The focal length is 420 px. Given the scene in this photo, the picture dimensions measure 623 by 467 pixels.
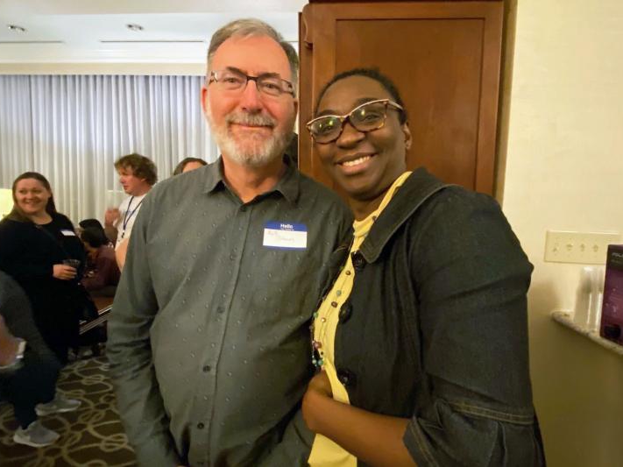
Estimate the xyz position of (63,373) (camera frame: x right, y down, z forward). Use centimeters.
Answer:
(-217, 123, 362)

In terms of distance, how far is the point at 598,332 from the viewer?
4.69 feet

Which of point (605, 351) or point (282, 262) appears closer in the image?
point (282, 262)

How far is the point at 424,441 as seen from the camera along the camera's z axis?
620 millimetres

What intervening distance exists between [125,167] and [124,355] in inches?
102

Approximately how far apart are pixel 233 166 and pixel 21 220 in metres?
2.49

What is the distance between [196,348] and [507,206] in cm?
129

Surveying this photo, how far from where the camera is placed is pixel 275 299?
105 centimetres

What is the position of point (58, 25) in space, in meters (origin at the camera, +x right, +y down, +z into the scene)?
(-2.69, -2.21, 4.40)

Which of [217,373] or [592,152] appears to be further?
[592,152]

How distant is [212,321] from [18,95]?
259 inches

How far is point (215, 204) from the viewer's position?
115 cm

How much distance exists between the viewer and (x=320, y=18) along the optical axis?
1663 mm

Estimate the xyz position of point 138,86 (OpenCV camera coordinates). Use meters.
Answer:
(-2.38, -2.02, 5.68)

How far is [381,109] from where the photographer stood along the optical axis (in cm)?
85

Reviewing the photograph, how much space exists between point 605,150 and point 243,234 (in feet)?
4.68

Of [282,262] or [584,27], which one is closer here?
[282,262]

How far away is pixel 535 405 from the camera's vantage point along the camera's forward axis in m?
1.71

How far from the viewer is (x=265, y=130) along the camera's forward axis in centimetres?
110

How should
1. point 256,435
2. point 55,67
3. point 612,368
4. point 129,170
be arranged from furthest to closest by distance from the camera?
point 55,67 > point 129,170 > point 612,368 > point 256,435

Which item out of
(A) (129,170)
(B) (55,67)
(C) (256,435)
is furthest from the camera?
(B) (55,67)

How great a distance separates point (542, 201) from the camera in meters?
1.63

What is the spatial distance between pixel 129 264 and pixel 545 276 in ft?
5.02
